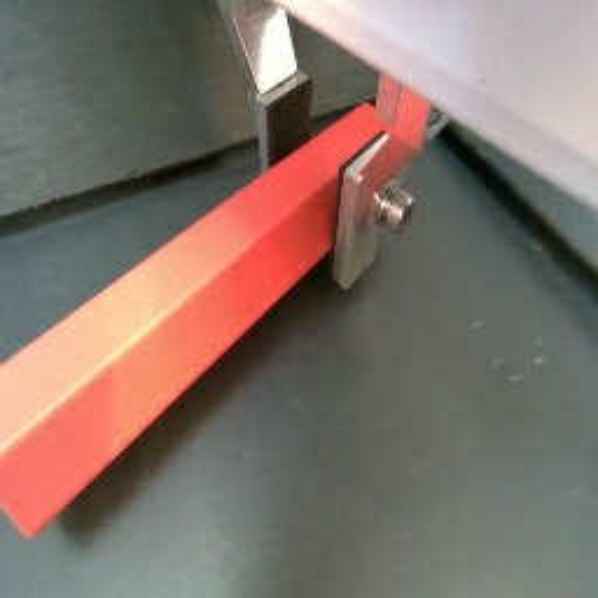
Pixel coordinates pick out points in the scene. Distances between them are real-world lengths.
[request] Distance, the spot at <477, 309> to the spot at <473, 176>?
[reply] about 7.1 cm
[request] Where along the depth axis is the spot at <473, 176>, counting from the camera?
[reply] about 19.3 cm
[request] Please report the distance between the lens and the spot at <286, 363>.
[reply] about 13.2 cm
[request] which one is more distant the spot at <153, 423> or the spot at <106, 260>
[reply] the spot at <106, 260>
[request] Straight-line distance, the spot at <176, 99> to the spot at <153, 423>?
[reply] about 11.1 cm
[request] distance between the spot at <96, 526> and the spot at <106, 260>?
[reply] about 7.9 cm
